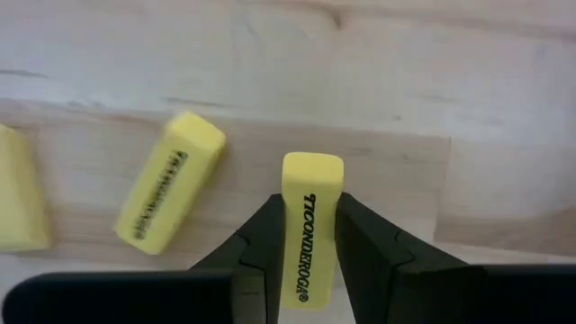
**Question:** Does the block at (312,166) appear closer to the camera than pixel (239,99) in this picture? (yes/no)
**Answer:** Yes

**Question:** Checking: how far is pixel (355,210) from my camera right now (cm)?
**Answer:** About 9 centimeters from the camera.

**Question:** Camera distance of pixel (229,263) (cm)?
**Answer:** The depth is 6 centimeters.

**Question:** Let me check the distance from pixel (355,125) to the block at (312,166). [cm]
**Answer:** ~3 centimeters

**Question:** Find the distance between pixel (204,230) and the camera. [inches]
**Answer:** Approximately 5 inches.

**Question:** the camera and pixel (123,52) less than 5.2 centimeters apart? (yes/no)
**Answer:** No

